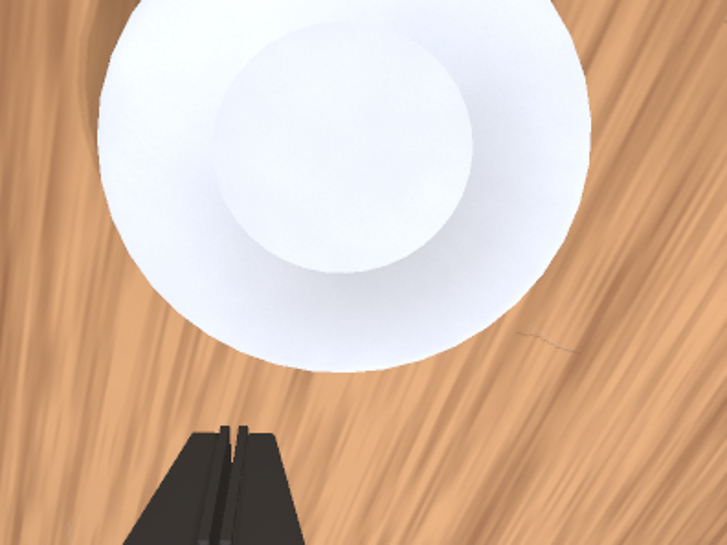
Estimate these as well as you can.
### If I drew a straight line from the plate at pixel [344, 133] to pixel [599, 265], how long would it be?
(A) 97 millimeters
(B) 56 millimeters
(A)

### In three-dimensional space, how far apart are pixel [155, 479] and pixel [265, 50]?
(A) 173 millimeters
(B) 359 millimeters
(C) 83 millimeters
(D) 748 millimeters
(A)

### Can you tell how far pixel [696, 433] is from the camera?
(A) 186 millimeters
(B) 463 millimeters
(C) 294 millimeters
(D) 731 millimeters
(C)

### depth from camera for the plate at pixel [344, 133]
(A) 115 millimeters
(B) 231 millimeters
(B)

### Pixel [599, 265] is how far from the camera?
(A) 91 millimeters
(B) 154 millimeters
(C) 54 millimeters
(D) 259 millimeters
(D)

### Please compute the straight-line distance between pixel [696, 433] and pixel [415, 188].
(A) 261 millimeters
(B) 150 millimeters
(B)

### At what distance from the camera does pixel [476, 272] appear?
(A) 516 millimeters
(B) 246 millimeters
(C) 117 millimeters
(B)

